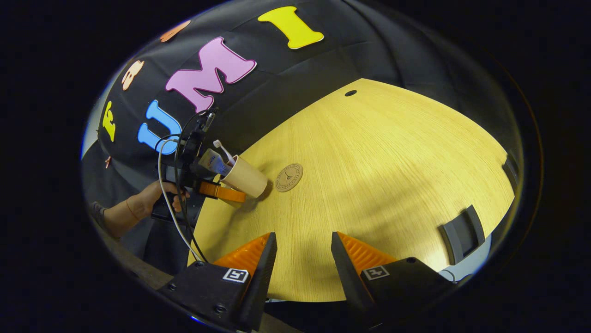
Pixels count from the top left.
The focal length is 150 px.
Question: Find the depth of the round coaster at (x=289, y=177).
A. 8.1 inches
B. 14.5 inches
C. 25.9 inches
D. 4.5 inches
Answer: B

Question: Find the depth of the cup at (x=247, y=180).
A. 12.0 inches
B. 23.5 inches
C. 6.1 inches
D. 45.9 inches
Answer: A

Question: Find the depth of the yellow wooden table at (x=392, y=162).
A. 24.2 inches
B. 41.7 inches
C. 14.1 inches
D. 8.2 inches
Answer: D

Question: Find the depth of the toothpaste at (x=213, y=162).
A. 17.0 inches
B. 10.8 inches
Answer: B

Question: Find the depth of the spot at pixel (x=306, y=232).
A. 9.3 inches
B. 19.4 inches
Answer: A

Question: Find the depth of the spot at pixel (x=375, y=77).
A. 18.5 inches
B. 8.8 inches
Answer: A

